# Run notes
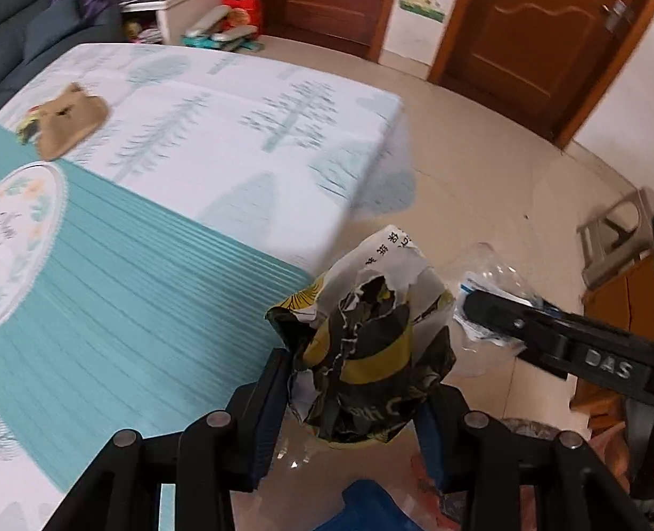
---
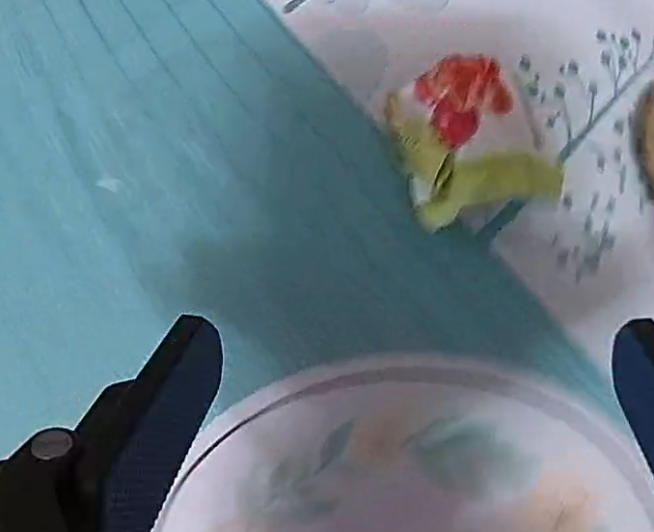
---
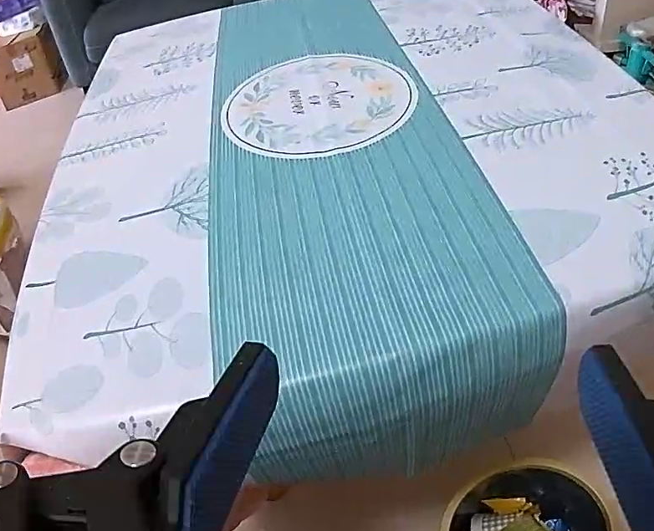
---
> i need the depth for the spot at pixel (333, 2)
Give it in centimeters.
72.9
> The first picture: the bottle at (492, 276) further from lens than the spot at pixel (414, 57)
No
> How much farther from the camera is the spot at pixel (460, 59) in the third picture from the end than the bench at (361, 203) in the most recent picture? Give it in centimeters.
115.0
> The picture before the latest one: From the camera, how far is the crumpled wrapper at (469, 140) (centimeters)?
20.0
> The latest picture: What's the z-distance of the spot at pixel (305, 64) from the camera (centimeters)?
59.0
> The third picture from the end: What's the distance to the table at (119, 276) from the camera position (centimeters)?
20.9
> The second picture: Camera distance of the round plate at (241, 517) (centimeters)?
19.7
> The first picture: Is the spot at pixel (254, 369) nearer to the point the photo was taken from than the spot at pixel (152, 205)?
Yes
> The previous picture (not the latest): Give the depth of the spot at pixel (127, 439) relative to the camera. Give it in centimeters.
8.9
